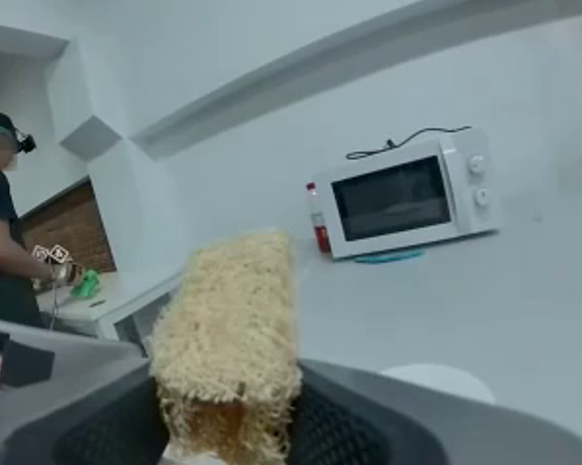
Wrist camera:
In camera coordinates, the scrubber @ (224, 349) has a depth of 3.7 inches.
Straight-line distance, the scrubber @ (224, 349) to the spot at (205, 148): 56.1 inches.
Of the spot at (442, 343) and the spot at (0, 8), the lower depth value goes to the spot at (442, 343).
In terms of distance to the camera, between the spot at (152, 127) and the spot at (55, 166) the larger belongs to the spot at (55, 166).
Given the spot at (172, 158) and the spot at (291, 34), the farther one from the lens is the spot at (172, 158).
The scene depth at the spot at (205, 148) is 54.5 inches.
The estimated distance from the spot at (152, 127) to the spot at (55, 166) is 42.0 inches.
The vector from the spot at (442, 343) to the spot at (291, 34) has a length of 44.7 inches.
